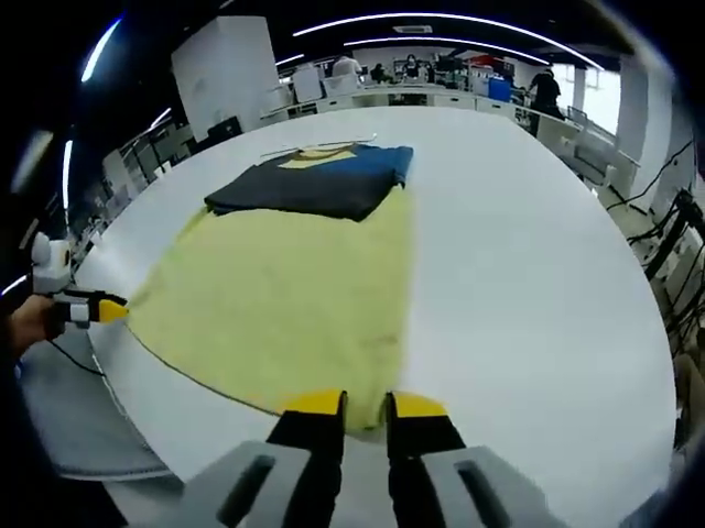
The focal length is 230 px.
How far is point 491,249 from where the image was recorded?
179 millimetres

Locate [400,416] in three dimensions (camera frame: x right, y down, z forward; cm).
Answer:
(1.5, 5.4, 8.3)

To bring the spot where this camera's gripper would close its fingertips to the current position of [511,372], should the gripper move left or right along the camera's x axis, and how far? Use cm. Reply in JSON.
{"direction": "right", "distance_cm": 7.9}

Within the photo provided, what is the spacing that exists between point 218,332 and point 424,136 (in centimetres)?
50.3

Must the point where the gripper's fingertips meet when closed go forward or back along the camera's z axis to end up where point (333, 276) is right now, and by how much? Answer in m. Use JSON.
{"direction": "forward", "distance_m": 0.053}

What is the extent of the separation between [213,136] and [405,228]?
9.667ft

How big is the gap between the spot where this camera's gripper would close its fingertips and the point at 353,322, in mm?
42

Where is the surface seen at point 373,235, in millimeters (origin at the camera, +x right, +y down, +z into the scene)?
(10, -43, 206)

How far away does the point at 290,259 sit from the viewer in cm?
20.2

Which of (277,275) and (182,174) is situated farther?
(182,174)

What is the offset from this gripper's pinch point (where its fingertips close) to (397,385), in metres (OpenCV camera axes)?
(0.008, 0.002, -0.007)

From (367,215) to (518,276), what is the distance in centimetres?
15.4

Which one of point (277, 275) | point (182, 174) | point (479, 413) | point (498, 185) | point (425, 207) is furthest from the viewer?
point (182, 174)

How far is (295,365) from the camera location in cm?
13.5

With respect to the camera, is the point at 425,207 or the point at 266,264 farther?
the point at 425,207

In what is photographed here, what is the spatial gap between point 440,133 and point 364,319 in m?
0.493

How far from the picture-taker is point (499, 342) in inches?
4.97

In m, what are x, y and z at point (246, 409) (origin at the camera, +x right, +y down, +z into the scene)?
(-0.074, 0.080, 0.119)

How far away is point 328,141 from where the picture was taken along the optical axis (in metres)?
0.462

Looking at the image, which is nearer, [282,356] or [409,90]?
[282,356]

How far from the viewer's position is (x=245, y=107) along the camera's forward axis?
1844 millimetres

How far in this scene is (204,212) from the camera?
320mm

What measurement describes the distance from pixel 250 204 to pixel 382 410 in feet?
1.009

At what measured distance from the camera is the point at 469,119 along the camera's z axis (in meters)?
0.553

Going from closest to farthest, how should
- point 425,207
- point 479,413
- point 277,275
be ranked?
point 479,413 → point 277,275 → point 425,207

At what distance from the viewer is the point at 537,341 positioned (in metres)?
0.120

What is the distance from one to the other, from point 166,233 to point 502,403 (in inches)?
20.99
